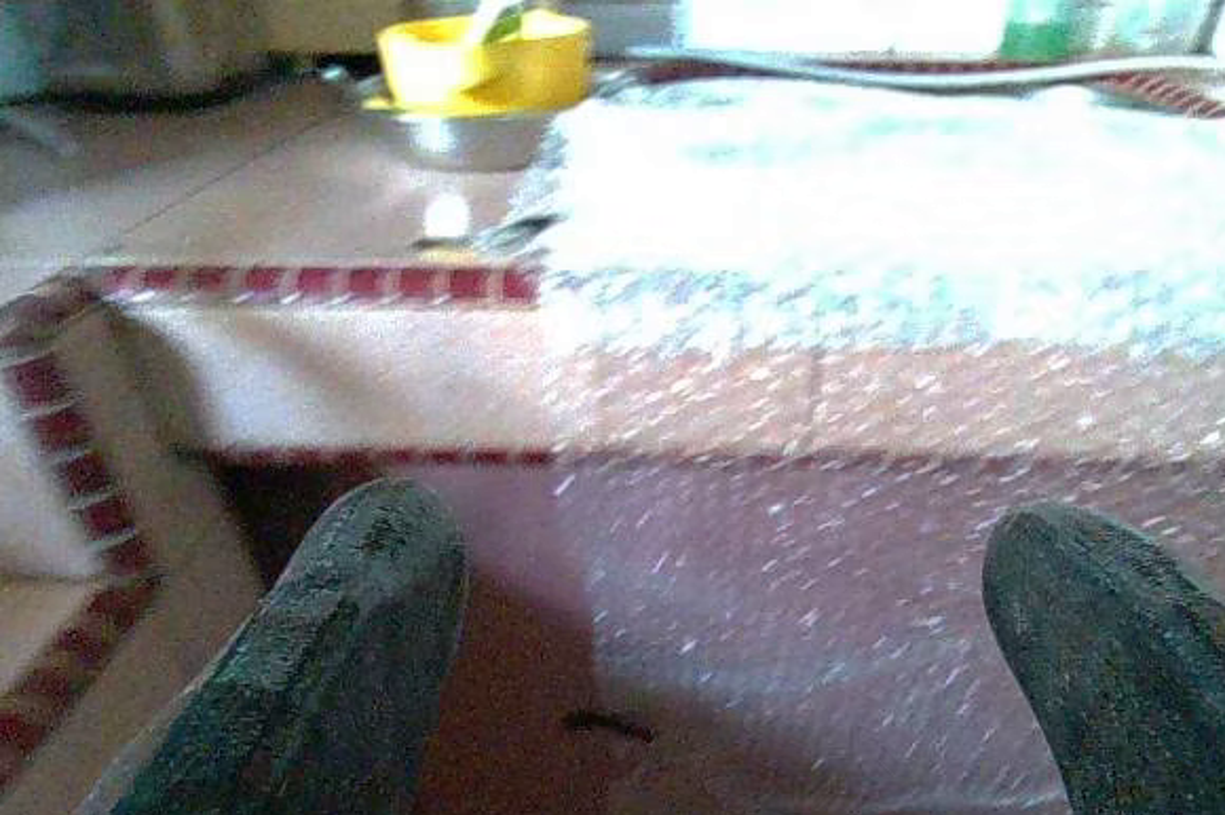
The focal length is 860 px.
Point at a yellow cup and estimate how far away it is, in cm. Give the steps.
Position in the image: (533, 72)
Edges: (385, 71), (587, 57)
Size in pixels = √((587 - 385)² + (71 - 57)²) = 202 px
Real size ≈ 10.6 cm
Depth = focal length × real size / size in pixels = 860 × 10.6 / 202 = 45.1 cm
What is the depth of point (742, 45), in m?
0.78
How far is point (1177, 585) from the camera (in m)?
0.08
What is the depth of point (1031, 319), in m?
0.30
